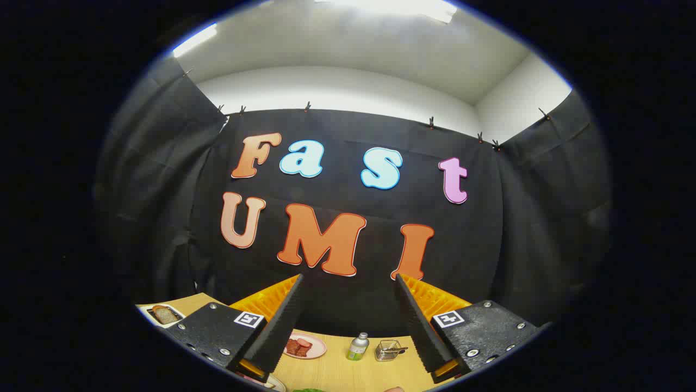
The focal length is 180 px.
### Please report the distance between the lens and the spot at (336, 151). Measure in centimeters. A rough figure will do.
Roughly 87 cm from the viewpoint.

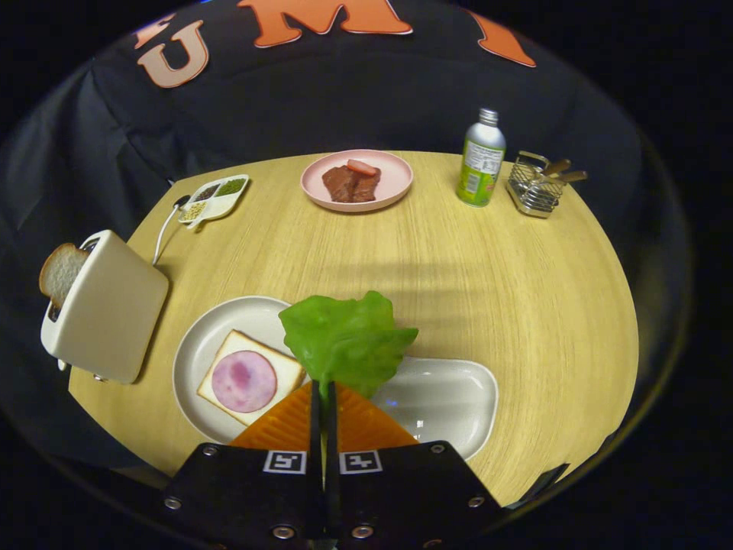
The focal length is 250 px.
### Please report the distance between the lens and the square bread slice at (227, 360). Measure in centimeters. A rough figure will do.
Roughly 23 cm from the viewpoint.

